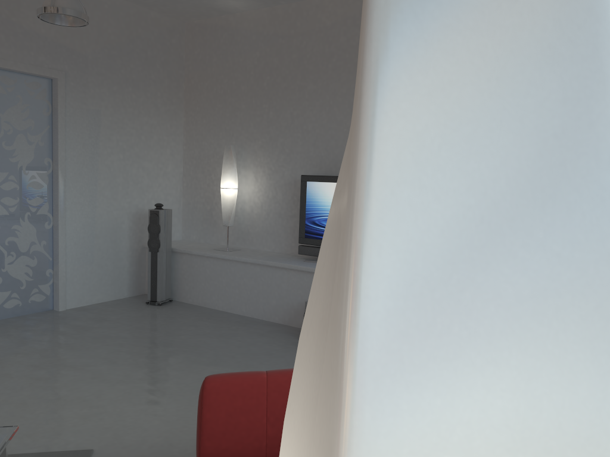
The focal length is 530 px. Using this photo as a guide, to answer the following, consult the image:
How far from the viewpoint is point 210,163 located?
6.78 m

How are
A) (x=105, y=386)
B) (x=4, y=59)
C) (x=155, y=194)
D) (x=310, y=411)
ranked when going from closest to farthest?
1. (x=310, y=411)
2. (x=105, y=386)
3. (x=4, y=59)
4. (x=155, y=194)

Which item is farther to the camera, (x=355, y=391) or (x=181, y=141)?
(x=181, y=141)

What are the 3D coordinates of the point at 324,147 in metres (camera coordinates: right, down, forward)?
(0.22, -0.89, 5.83)

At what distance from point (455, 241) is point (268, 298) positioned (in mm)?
5402

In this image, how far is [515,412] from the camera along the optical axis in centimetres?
28

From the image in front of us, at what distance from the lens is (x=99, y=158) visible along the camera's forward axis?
236 inches

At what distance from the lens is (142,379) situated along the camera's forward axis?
3.90 m

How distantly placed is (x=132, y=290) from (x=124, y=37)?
9.91 feet

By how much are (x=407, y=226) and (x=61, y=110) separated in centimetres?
600

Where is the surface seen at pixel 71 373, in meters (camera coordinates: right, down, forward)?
(-1.75, 1.09, 3.97)

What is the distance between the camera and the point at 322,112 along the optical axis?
5.82 metres

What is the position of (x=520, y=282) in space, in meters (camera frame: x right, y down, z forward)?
(0.12, 0.03, 0.29)

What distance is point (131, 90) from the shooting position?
6.27 meters

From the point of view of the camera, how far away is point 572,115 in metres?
0.29

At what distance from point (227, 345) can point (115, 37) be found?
3779 millimetres

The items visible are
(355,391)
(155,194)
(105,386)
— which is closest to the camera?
(355,391)

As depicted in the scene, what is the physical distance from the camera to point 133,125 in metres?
6.34

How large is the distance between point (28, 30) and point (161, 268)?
279 centimetres

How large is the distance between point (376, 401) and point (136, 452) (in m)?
2.99

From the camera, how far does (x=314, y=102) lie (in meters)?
5.87

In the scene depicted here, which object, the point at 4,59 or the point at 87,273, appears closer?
the point at 4,59

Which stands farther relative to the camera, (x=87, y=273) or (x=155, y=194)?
(x=155, y=194)
